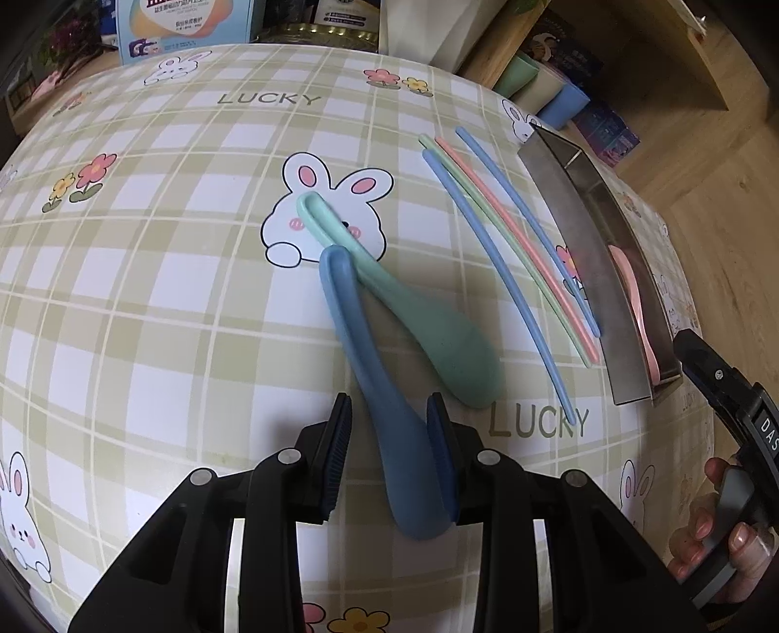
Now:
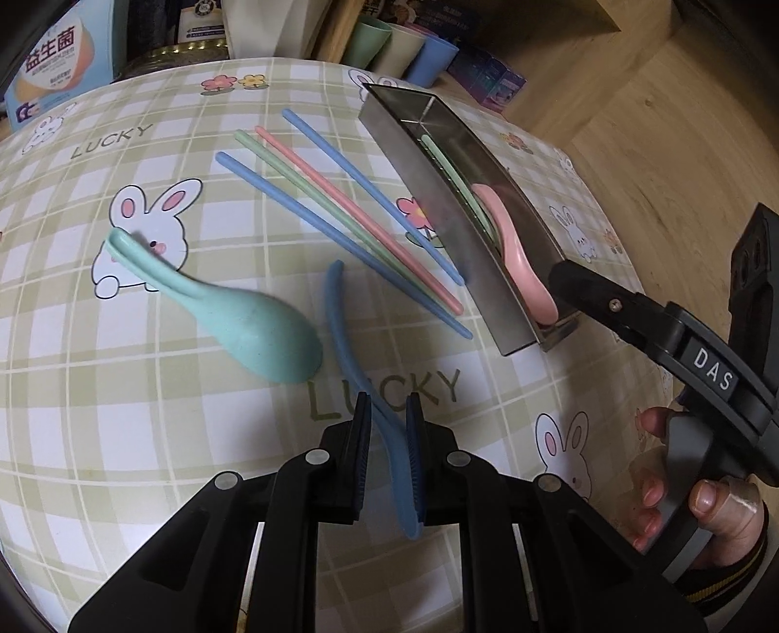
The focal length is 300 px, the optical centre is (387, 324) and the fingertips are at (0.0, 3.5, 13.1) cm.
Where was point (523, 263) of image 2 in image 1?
[641, 326]
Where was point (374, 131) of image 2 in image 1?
[535, 173]
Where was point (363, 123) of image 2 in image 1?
[524, 161]
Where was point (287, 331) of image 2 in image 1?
[485, 353]
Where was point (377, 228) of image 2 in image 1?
[547, 270]
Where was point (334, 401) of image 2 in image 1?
[508, 421]
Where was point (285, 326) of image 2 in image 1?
[484, 348]
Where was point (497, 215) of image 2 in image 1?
[628, 279]
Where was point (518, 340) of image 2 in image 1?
[633, 393]
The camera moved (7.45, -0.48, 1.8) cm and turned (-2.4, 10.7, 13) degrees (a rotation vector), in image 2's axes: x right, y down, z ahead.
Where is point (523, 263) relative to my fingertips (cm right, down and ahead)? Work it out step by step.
In image 1: (641, 326)
Lens distortion: too large to triangulate
Depth ≈ 21.5 cm
Right of the camera ≈ 10.7 cm
Down from the camera ≈ -4.8 cm
Offset = (right, down, depth) - fingertips = (10.7, -4.8, 21.5) - (0.0, 3.5, 13.1) = (10.7, -8.3, 8.4) cm
Between the fingers? no
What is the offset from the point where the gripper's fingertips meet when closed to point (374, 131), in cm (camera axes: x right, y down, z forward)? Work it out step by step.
In image 1: (535, 173)
Lens distortion: too large to triangulate
Depth ≈ 24.2 cm
Right of the camera ≈ -1.2 cm
Down from the camera ≈ -18.3 cm
Offset = (right, down, depth) - fingertips = (-1.2, -18.3, 24.2) - (0.0, 3.5, 13.1) = (-1.2, -21.8, 11.1) cm
Between the fingers? no
